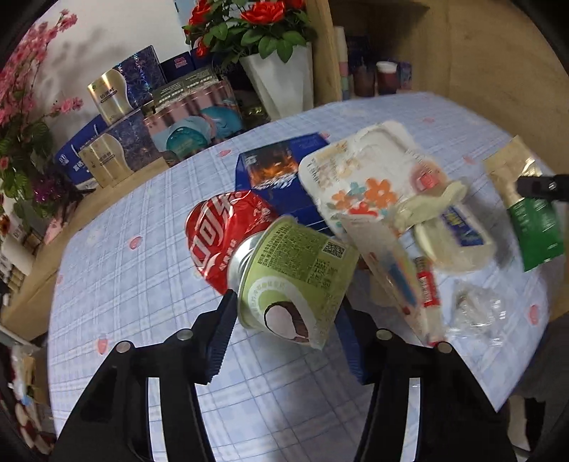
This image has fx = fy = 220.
The estimated distance from the surface at x=199, y=246 to the surface at x=212, y=386 is 5.1 inches.
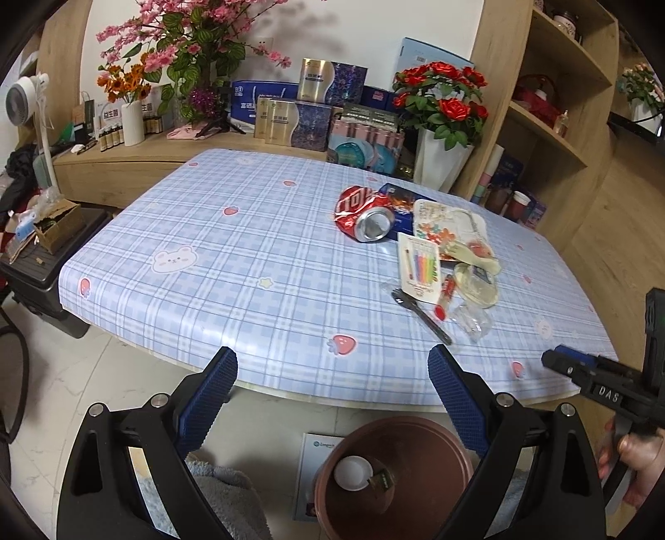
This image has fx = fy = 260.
The estimated distance from the surface at x=361, y=348 to the surface at x=364, y=143 is 22.3 inches.
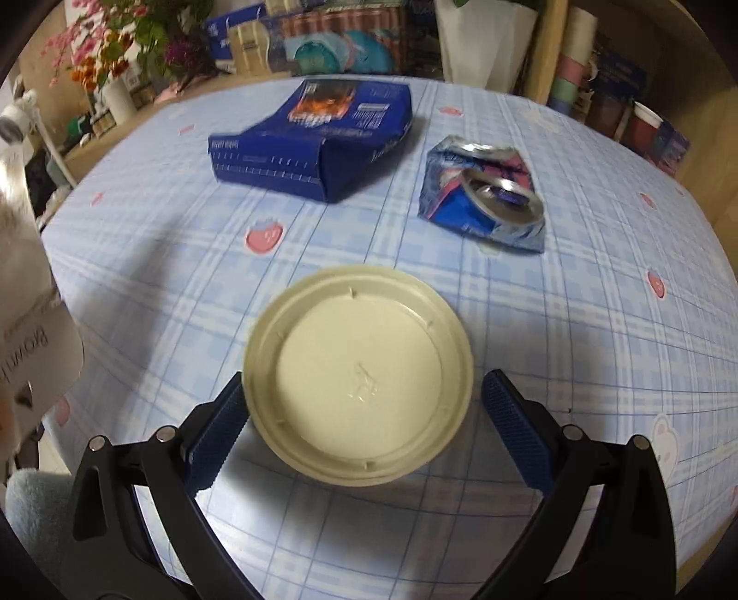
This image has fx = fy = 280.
The estimated distance from the surface at x=358, y=164 to the surface at x=143, y=431 is 7.9 inches.
